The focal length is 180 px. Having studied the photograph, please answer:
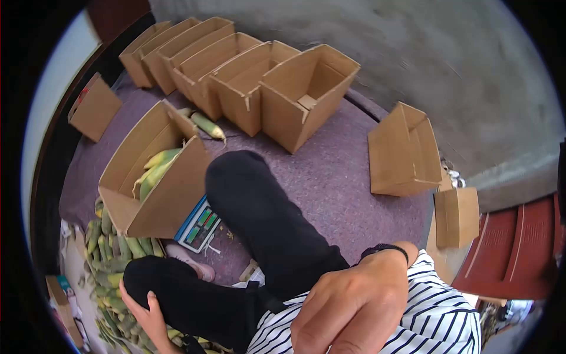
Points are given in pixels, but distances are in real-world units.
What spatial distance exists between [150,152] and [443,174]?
5.154 ft

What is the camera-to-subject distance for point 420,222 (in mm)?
799

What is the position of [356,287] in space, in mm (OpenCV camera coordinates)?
(37, 63, 93)

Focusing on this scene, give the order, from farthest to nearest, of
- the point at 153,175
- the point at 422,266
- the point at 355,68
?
the point at 355,68 → the point at 153,175 → the point at 422,266

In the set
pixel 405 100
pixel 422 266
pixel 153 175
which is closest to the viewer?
pixel 422 266

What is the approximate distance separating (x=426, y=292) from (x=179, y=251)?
803mm

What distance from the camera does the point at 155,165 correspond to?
45.2cm

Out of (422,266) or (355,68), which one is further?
(355,68)

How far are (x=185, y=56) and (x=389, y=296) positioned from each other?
876 mm

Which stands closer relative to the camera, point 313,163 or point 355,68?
point 355,68

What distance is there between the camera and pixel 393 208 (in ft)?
2.629

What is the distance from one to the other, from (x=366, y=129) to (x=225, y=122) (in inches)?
28.12

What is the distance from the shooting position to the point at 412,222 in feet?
2.594

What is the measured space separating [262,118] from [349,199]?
1.658 ft

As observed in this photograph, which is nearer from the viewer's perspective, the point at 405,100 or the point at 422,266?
the point at 422,266

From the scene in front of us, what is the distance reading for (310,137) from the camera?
2.727 ft

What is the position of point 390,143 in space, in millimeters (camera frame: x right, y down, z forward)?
(424, -183, 723)

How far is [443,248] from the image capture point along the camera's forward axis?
29.88 inches

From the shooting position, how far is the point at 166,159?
463 mm

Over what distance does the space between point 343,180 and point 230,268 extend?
2.029ft

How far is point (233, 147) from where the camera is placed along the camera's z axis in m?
0.749

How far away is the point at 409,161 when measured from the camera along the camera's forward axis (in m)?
0.690

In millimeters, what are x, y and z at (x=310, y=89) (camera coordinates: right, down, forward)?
(73, -475, 827)
